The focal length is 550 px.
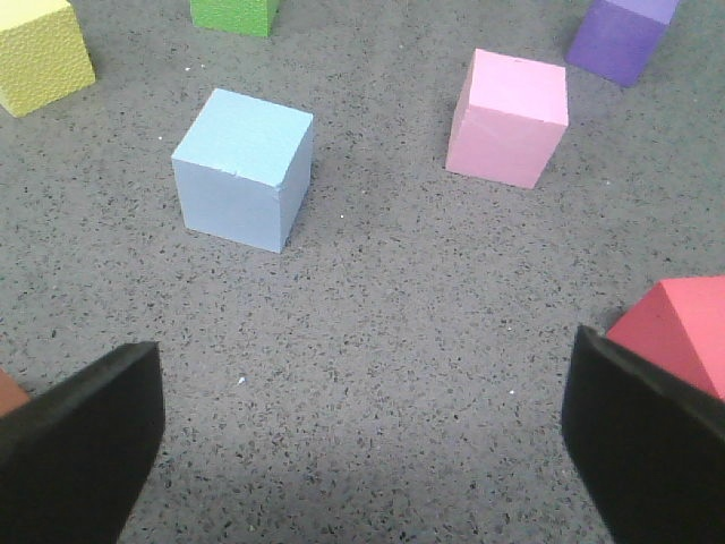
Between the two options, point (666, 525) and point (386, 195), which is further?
point (386, 195)

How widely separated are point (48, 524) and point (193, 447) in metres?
0.208

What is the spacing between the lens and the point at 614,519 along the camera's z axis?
0.084 meters

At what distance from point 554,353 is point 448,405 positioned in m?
0.072

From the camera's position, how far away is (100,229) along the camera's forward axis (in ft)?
1.072

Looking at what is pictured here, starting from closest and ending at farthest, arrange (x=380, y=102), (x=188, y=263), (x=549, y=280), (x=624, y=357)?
(x=624, y=357) < (x=188, y=263) < (x=549, y=280) < (x=380, y=102)

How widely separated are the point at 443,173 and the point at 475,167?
2.2 centimetres

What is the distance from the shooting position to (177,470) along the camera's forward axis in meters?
0.255

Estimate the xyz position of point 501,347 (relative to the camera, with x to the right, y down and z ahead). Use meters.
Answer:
(0.077, 0.056, 0.312)

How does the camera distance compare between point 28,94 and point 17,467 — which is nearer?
point 17,467

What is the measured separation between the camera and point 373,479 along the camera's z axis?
26.3cm

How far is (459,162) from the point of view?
380mm

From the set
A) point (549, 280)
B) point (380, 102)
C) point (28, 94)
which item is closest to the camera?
point (549, 280)

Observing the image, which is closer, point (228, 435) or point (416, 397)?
point (228, 435)

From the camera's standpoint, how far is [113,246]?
321mm

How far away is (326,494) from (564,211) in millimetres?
240

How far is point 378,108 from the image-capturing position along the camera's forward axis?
419mm

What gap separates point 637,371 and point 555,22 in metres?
0.510

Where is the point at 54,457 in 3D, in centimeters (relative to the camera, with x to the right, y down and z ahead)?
(-3.8, 2.6, 6.9)

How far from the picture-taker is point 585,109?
0.447 metres

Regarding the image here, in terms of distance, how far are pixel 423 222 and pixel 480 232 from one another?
0.038 m

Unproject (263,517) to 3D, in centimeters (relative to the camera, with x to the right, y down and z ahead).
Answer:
(-4.4, 12.0, 24.8)

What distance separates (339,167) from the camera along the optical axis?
14.93 inches
